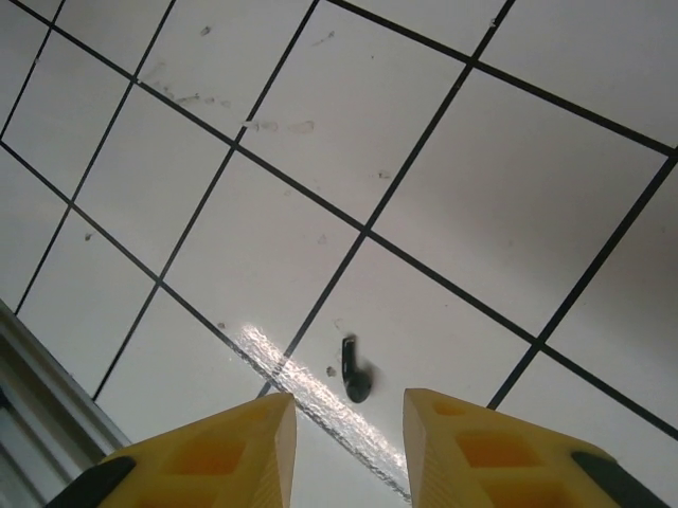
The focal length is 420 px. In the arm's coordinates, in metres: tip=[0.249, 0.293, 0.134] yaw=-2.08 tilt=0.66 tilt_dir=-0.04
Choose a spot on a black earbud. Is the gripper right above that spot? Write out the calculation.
Black earbud: pixel (356, 378)
Spot straight below the gripper: (429, 353)
Error right in the image ≈ -0.037 m
Error up in the image ≈ -0.012 m
Image right, in the arm's axes = (cos(yaw), sin(yaw)) = (cos(-2.08), sin(-2.08)) = (-0.487, -0.873)
Image up, in the arm's axes = (-sin(yaw), cos(yaw)) = (0.873, -0.487)
Move = error right × image right + error up × image up = -0.037 × (-0.487, -0.873) + (-0.012) × (0.873, -0.487) = (0.008, 0.038) m
Target = tip + move = (0.249, 0.293) + (0.008, 0.038) = (0.257, 0.331) m
Length of the move = √(0.008² + 0.038²) = 0.039 m
Lined up (within 0.02 m)? 0.039 ≥ 0.02, so no
